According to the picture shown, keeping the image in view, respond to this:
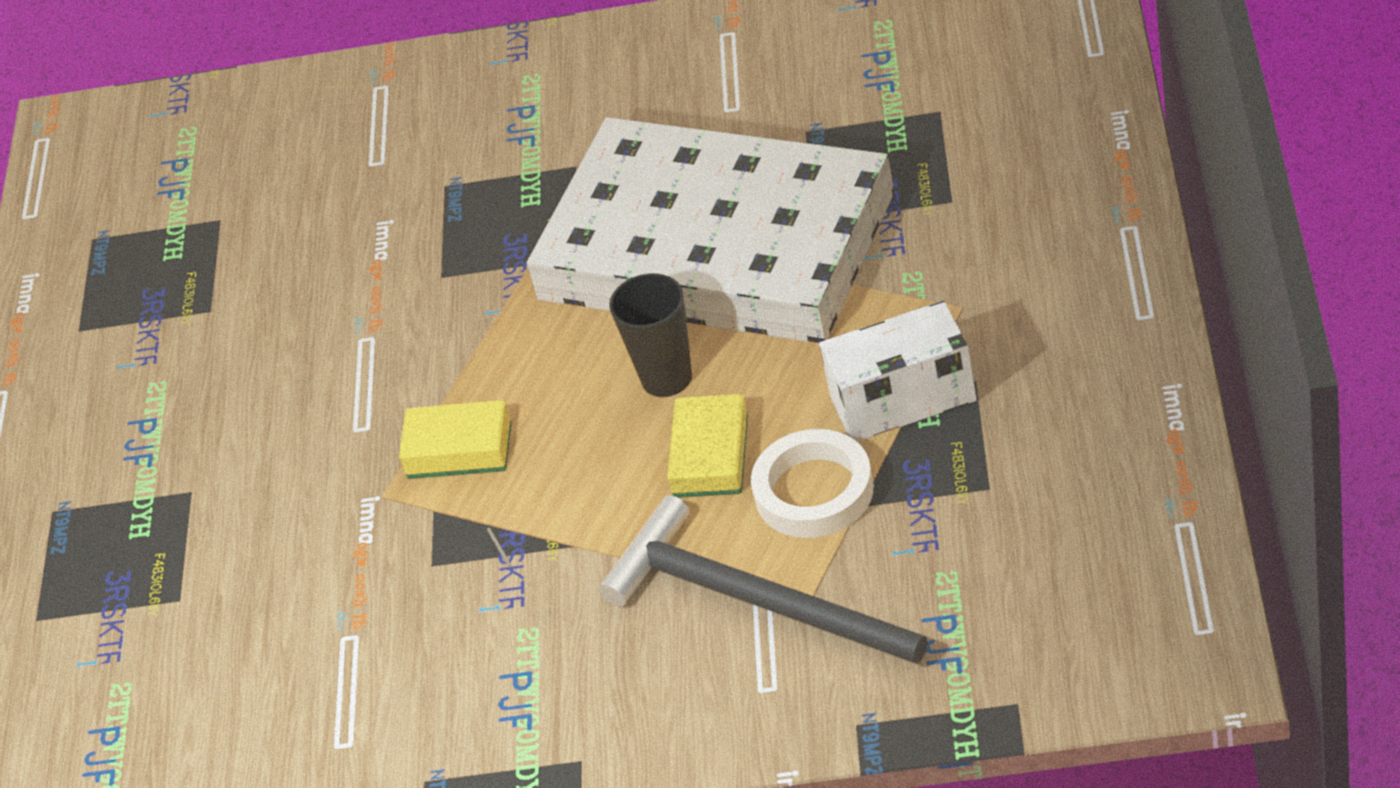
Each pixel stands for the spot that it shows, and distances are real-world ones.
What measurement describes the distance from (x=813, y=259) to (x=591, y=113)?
38.5 cm

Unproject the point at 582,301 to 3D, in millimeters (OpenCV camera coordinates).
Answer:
(-112, -88, 2925)

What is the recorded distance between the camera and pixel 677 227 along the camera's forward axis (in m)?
2.91

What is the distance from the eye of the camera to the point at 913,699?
255.4 cm

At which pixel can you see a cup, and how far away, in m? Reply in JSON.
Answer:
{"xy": [654, 331], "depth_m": 2.756}

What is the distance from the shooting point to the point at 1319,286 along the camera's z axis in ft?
12.81

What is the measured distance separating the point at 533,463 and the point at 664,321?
0.605 feet

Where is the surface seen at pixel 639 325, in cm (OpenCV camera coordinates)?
(-5.4, -6.1, 275.3)

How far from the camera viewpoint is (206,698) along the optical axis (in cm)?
268.5

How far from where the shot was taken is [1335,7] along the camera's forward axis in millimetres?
4252

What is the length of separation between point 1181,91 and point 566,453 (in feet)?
2.45

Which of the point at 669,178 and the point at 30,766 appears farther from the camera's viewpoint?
the point at 669,178

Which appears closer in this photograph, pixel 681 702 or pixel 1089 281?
pixel 681 702

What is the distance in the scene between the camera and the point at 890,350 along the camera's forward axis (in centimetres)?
272.2

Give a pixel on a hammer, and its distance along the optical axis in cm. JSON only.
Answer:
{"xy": [746, 587], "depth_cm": 263.3}

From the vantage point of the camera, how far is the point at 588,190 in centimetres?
296.4

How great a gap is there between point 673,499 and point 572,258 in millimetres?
309

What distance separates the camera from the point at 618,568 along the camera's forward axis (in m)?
2.67

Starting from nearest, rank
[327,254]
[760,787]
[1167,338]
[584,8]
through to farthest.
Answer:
[760,787] → [1167,338] → [327,254] → [584,8]
